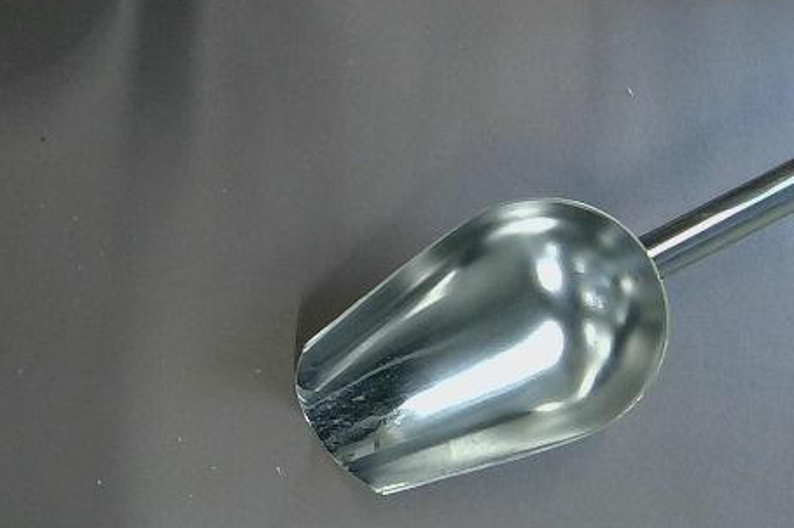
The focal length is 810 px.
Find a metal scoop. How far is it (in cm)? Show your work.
Position in the image: (490, 345)
Edge pixels: (551, 199), (622, 413)
Span in the image = √((622 - 551)² + (413 - 199)²) = 225 px
Physical span ≈ 9.6 cm
Depth = focal length × physical span / span in the image = 810 × 9.6 / 225 = 34.6 cm
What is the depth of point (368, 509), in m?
0.377
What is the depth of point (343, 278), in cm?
37.8
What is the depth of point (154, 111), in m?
0.374
